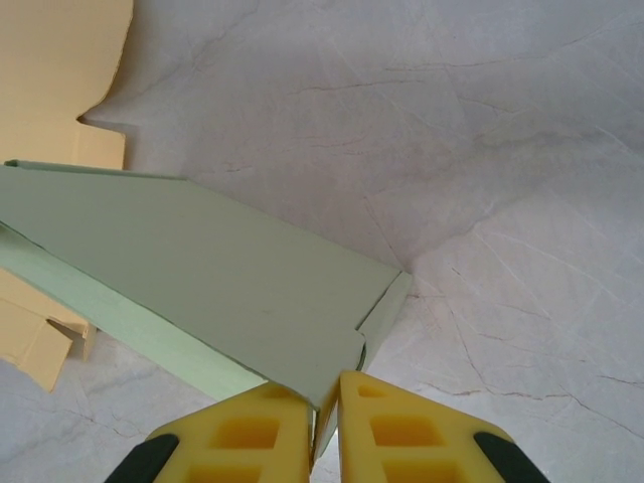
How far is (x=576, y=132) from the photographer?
0.18 meters

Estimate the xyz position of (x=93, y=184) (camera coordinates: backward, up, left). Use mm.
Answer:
(-162, 24, 92)

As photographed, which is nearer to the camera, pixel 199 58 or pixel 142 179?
pixel 142 179

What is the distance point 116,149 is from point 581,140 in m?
0.26

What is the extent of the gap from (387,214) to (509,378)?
100 millimetres

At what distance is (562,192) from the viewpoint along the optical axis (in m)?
0.18

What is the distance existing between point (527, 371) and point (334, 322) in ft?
0.41

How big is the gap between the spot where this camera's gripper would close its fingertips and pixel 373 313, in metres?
0.05

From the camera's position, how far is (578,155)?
18.1 centimetres

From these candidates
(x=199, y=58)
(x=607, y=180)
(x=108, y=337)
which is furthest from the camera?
(x=108, y=337)

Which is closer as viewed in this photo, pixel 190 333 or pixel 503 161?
pixel 190 333

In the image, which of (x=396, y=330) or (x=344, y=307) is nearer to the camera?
(x=344, y=307)

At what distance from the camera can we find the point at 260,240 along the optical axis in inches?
6.90

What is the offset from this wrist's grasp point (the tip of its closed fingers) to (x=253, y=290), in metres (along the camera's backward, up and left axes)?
(-0.029, 0.020, 0.021)

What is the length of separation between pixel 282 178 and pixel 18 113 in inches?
8.32

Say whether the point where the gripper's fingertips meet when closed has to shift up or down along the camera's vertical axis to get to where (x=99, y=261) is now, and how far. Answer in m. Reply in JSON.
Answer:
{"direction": "up", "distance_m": 0.030}

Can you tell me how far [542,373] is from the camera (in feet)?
0.61

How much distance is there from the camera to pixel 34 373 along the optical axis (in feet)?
0.86

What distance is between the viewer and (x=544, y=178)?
0.607 ft

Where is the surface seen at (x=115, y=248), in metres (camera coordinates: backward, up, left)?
(-0.117, -0.002, 0.060)

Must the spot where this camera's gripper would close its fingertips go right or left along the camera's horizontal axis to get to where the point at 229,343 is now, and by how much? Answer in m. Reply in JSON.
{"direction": "left", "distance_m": 0.022}

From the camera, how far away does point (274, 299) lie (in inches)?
4.77

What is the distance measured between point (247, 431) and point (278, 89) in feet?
0.64

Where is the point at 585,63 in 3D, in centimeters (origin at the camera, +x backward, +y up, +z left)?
(-17.9, 8.2, -12.2)

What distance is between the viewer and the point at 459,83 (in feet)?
0.64

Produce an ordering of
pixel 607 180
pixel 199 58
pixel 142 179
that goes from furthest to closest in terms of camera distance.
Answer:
pixel 199 58 > pixel 142 179 > pixel 607 180
